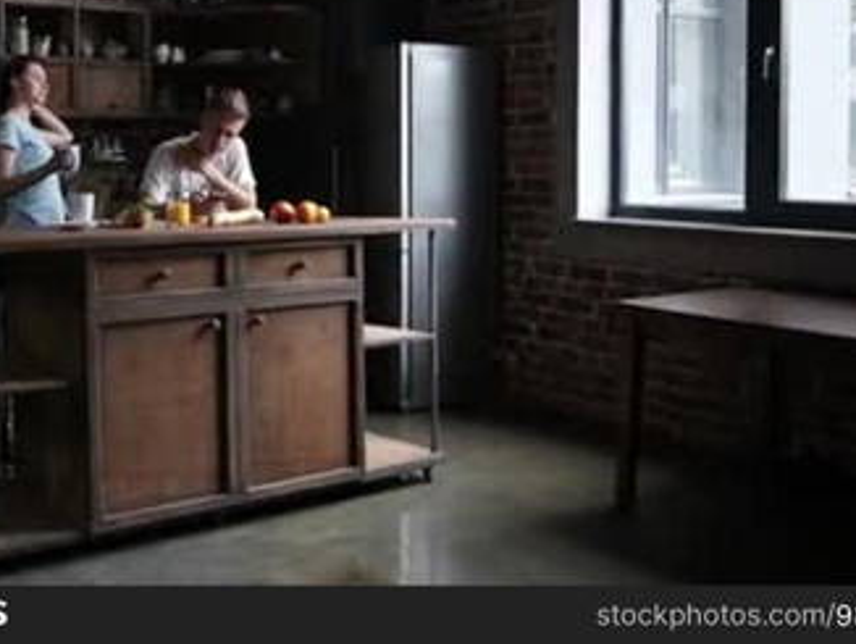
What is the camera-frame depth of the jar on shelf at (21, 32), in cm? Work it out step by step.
Edge pixels: (20, 15), (20, 54)
Actual size across the view ≈ 19.1 cm
Size in the image = 54 - 15 = 39 px
Focal length ≈ 1230 px
Depth = focal length × actual size / size in the image = 1230 × 19.1 / 39 = 602.4 cm
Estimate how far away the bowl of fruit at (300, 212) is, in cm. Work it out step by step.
Edge pixels: (268, 212), (331, 212)
Actual size across the view ≈ 21.7 cm
Size in the image = 331 - 268 = 63 px
Depth = focal length × actual size / size in the image = 1230 × 21.7 / 63 = 423.7 cm
